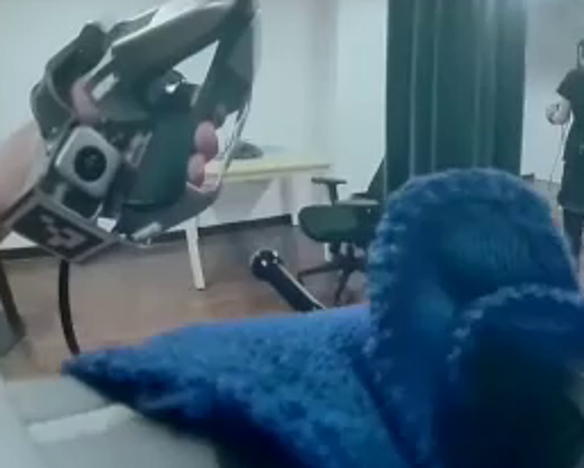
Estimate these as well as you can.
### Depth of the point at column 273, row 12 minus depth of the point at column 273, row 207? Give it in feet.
-2.2 ft

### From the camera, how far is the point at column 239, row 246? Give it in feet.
10.3 ft

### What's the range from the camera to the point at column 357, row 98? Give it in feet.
10.8 ft

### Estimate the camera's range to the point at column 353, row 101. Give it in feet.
10.8 ft

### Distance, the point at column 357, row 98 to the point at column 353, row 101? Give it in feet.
0.2 ft

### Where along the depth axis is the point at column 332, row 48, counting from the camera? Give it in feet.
10.1 ft

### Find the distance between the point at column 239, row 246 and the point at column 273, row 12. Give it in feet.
6.8 ft

